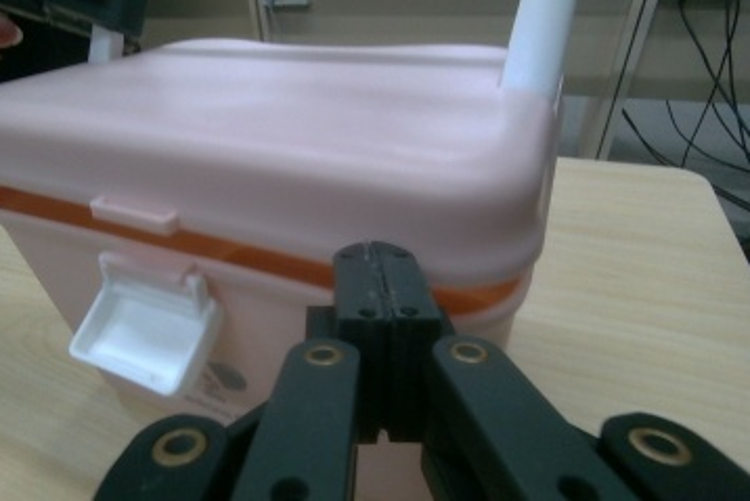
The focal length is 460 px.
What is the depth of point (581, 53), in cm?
130.1
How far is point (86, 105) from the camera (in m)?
0.137
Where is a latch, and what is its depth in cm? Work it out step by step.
Location: (147, 334)
Edge pixels: (130, 380), (169, 265)
Size in the image = √((169 - 130)² + (380 - 265)²) = 121 px
Real size ≈ 3.7 cm
Distance = focal length · real size / size in the image = 460 · 3.7 / 121 = 14.1 cm
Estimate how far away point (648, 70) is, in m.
1.255
